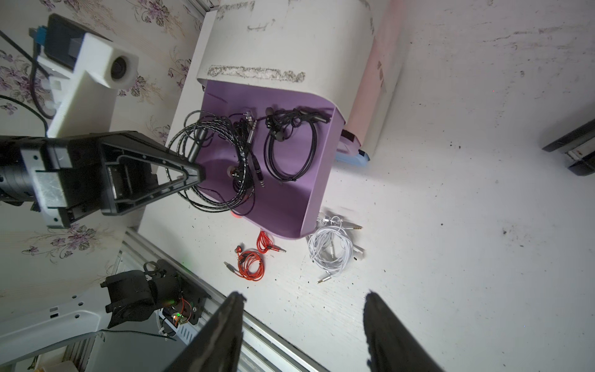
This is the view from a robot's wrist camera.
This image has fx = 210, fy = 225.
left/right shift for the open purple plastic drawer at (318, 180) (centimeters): 1.7 to the right
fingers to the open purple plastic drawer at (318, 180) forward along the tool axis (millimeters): 121
